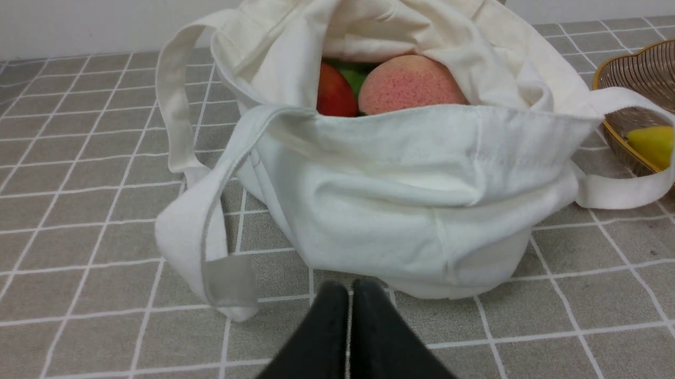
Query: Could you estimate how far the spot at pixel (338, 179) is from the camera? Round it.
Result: approx. 9 in
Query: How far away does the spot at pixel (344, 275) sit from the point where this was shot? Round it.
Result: approx. 12 in
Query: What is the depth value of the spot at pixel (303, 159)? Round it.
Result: approx. 9 in
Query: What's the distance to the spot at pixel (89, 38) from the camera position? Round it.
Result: approx. 21 in
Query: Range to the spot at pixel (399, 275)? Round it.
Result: approx. 9 in
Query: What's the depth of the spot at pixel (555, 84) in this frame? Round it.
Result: approx. 11 in
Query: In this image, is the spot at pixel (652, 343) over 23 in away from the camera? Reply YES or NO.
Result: NO
